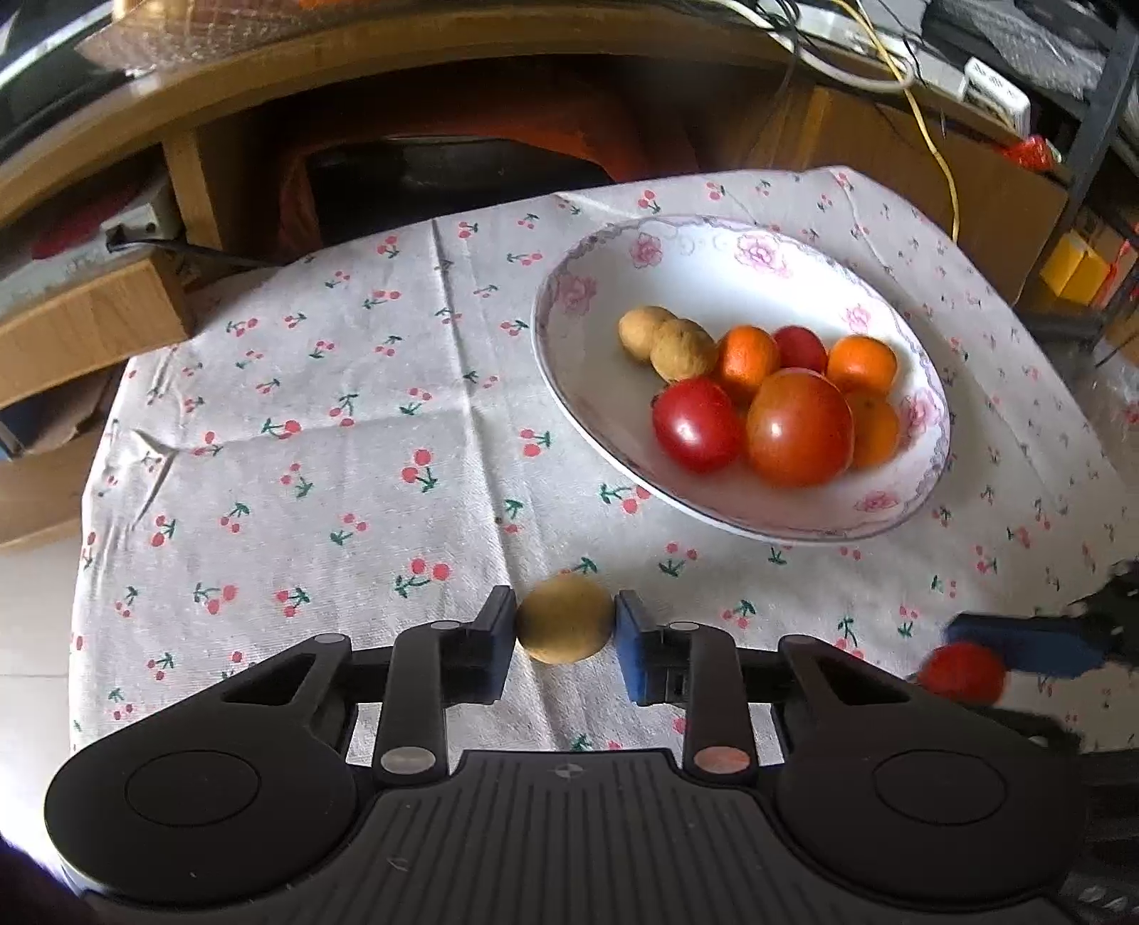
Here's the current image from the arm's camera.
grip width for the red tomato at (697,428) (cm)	2.8
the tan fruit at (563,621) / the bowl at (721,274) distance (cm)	19.8
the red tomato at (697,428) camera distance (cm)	17.6
